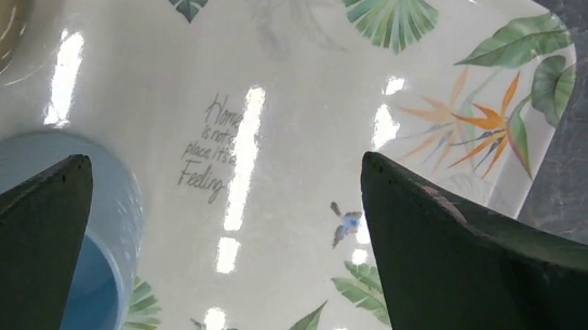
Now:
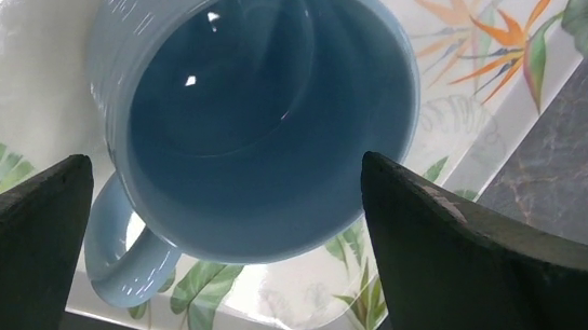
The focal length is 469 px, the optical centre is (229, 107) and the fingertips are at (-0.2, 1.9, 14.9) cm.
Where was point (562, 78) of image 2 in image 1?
[543, 145]
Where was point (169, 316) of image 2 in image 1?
out of view
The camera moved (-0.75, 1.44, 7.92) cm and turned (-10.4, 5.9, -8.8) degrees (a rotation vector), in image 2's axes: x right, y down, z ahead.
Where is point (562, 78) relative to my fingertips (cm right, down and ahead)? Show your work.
In image 1: (543, 145)
Lens distortion: small
Without the rotation = (543, 145) rotated by (10.4, -5.9, 8.8) degrees = (473, 101)
Parallax in x = 473 - 562 = -89 px
Pixels from centre = 473 - 229 = 244 px
Depth = (focal length · move right - pixels from centre · move ahead) / parallax = (469 · (-0.75) - 244 · 7.92) / (-89) = (-351.75 - 1932.48) / (-89) = -2284.23 / (-89) = 25.7 cm
Right of the camera ≈ 18.5 cm
Down from the camera ≈ -1.6 cm
Offset = (right, down, depth) - fingertips = (18.5, -1.6, 25.7) - (-0.2, 1.9, 14.9) = (18.7, -3.5, 10.8) cm
Would closing now pinch that exact spot? no
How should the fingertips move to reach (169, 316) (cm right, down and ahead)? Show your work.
In image 1: out of view, so can't triangulate
Estimated depth ≈ 25.0 cm
Right of the camera ≈ -3.3 cm
Down from the camera ≈ 11.3 cm
Offset = (right, down, depth) - fingertips = (-3.3, 11.3, 25.0) - (-0.2, 1.9, 14.9) = (-3.1, 9.4, 10.1) cm
Would closing now pinch that exact spot? no
